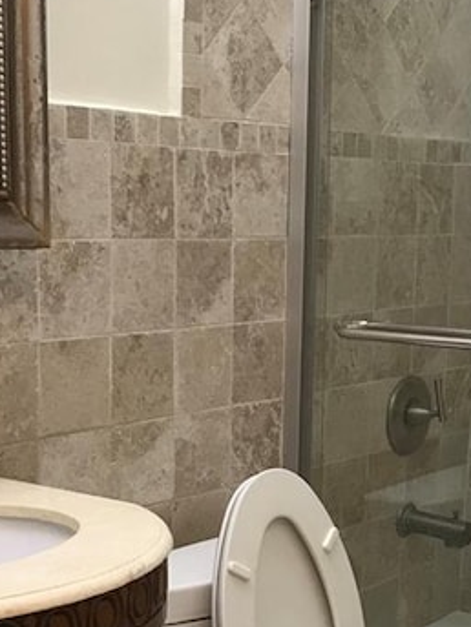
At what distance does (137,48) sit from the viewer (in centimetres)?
202

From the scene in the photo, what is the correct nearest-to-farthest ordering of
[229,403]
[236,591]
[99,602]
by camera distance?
[99,602]
[236,591]
[229,403]

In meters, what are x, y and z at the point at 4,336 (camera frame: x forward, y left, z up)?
(1.82, 0.33, -0.03)

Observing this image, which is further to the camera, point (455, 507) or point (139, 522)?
point (455, 507)

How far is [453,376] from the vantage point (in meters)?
2.44

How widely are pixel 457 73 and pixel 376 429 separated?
0.70m

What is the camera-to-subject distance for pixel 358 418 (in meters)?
2.45

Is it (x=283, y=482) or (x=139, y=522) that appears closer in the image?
(x=139, y=522)

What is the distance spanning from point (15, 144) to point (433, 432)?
1.11 metres

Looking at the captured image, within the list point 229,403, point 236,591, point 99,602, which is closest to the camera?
point 99,602

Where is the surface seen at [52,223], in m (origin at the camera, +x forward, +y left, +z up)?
(1.87, 0.27, 0.13)

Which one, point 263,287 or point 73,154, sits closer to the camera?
point 73,154

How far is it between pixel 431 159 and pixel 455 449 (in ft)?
1.87

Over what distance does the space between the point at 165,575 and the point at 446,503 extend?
118 centimetres

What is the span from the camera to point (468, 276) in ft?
8.01

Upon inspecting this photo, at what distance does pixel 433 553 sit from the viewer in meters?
2.49

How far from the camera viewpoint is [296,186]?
2363 mm

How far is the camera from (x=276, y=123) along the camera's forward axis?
7.61ft

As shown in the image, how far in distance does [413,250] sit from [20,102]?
970mm

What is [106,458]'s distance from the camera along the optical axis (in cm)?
200

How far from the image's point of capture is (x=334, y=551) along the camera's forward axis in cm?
202

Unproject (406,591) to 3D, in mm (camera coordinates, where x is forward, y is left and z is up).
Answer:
(2457, -343, -557)

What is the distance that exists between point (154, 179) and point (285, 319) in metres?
0.47
